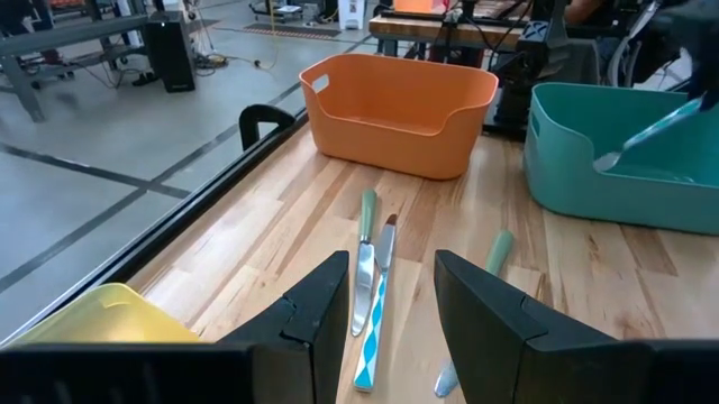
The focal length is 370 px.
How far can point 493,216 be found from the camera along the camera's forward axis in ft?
1.538

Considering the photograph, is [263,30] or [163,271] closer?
[163,271]

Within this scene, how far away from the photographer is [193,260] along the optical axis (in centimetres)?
39.1

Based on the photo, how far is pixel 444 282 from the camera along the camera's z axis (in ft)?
0.310

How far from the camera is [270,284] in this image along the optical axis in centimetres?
36.9

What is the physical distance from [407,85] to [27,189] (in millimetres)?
2393

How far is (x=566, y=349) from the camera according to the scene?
5.0 centimetres

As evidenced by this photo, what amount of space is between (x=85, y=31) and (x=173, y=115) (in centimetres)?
108.0

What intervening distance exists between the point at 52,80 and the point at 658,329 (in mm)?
4651

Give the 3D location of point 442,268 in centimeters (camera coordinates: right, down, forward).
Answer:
(2.1, 1.7, 9.6)

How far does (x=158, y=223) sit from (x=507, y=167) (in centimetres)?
49.3

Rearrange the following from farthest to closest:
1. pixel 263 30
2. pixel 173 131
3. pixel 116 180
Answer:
pixel 263 30 → pixel 173 131 → pixel 116 180

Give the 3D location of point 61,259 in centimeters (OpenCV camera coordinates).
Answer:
(-131.4, 24.0, 157.3)

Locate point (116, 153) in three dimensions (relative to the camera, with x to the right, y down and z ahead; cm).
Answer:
(-162.4, -34.3, 238.4)

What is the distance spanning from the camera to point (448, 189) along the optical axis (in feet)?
1.701

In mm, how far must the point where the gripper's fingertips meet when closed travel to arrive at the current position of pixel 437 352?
236

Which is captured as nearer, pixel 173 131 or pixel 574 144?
pixel 574 144

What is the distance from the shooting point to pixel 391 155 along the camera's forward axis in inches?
20.77

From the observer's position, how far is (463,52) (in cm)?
167.1

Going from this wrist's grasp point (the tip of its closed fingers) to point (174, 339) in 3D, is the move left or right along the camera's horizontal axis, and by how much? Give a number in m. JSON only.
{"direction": "left", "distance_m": 0.157}

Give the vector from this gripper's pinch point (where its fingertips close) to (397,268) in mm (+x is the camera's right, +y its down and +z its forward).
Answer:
(28, 50, 282)

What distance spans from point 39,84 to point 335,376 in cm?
455.4

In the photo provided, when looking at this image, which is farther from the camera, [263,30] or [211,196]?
[263,30]

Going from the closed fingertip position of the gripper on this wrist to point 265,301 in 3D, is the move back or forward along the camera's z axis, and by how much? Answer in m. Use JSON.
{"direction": "forward", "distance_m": 0.243}

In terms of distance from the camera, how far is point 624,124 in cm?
53.3

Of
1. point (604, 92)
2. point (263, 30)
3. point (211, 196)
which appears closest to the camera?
point (211, 196)

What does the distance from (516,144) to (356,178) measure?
0.305 metres
